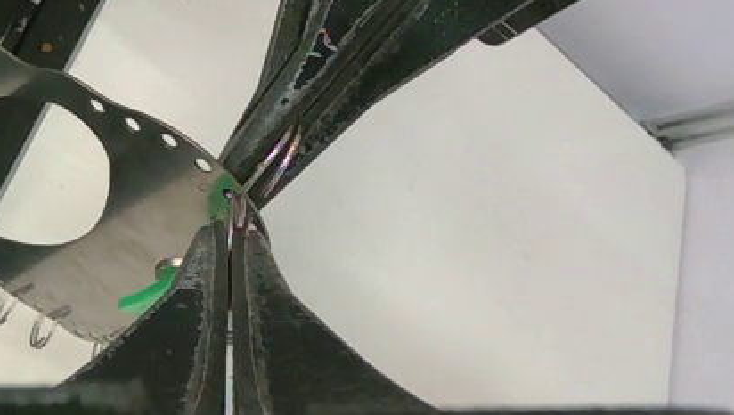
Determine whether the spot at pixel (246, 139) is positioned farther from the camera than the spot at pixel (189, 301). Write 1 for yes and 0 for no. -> 1
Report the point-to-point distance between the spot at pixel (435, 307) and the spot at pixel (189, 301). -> About 0.567 m.
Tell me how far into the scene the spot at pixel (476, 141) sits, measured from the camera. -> About 0.730 m.
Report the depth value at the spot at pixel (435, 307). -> About 0.658 m.
